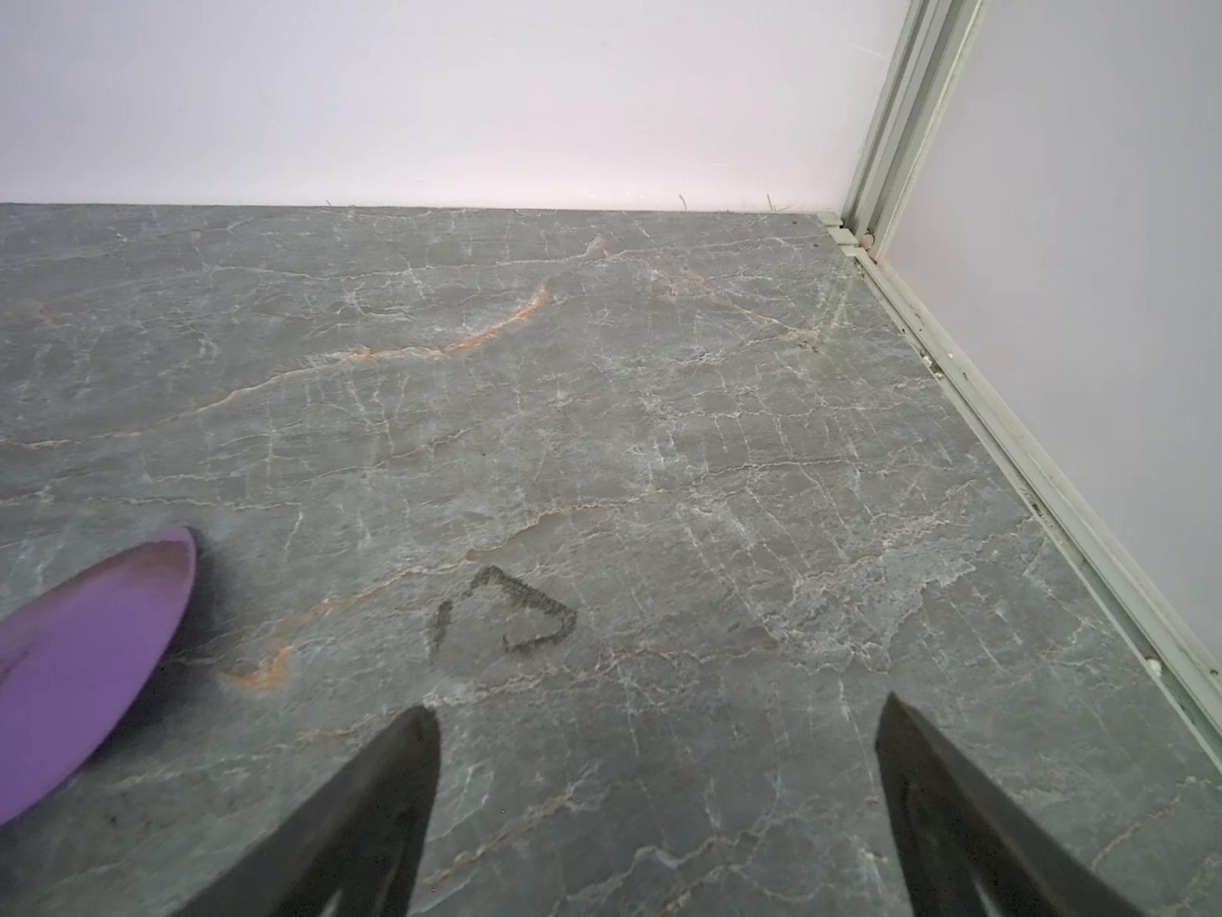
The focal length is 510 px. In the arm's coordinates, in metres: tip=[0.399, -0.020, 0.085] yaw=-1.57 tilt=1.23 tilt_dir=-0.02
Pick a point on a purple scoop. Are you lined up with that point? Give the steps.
Purple scoop: pixel (46, 692)
Where the gripper would land if lowered straight down: (638, 819)
Error right in the picture ≈ -0.153 m
Error up in the picture ≈ 0.020 m
Picture right, in the arm's axes = (cos(yaw), sin(yaw)) = (cos(-1.57), sin(-1.57)) = (0.001, -1.000)
Picture up, in the arm's axes = (-sin(yaw), cos(yaw)) = (1.000, 0.001)
Move = error right × picture right + error up × picture up = -0.153 × (0.001, -1.000) + 0.020 × (1.000, 0.001) = (0.020, 0.153) m
Target = tip + move = (0.399, -0.020) + (0.020, 0.153) = (0.419, 0.133) m
Distance to move = √(0.020² + 0.153²) = 0.154 m
Lined up (within 0.02 m)? 0.154 ≥ 0.02, so no
